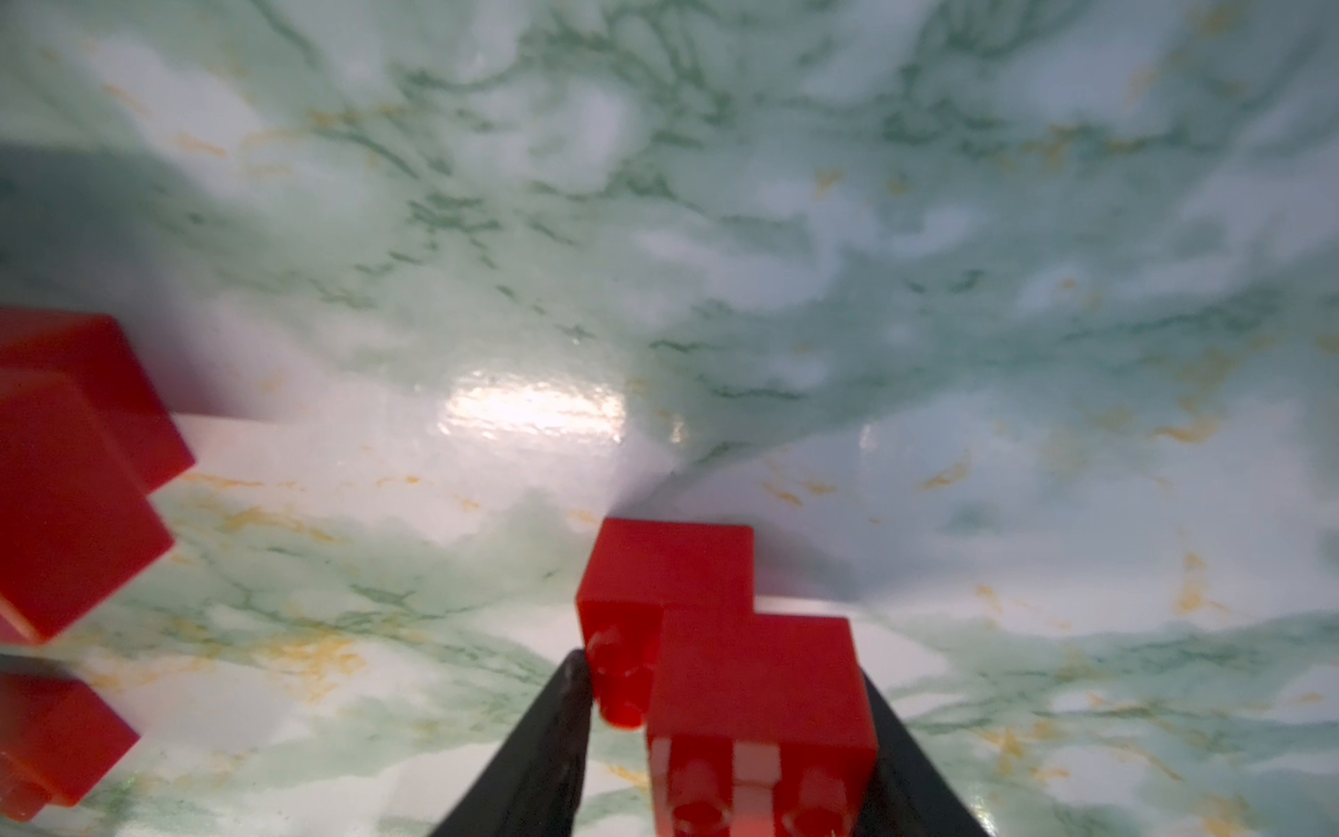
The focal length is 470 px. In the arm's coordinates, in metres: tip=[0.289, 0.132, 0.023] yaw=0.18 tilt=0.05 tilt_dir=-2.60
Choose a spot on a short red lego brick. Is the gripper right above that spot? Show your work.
Short red lego brick: pixel (657, 565)
Where the gripper would land: (695, 616)
Error right in the image ≈ -0.006 m
Error up in the image ≈ 0.027 m
Image right, in the arm's axes = (cos(yaw), sin(yaw)) = (cos(0.18), sin(0.18)) = (0.984, 0.179)
Image up, in the arm's axes = (-sin(yaw), cos(yaw)) = (-0.179, 0.984)
Move = error right · image right + error up · image up = -0.006 · (0.984, 0.179) + 0.027 · (-0.179, 0.984) = (-0.011, 0.025) m
Target = tip + move = (0.289, 0.132) + (-0.011, 0.025) = (0.278, 0.157) m
Distance to move = √((-0.011)² + 0.025²) = 0.027 m
Lined up (within 0.02 m)? 0.027 ≥ 0.02, so no
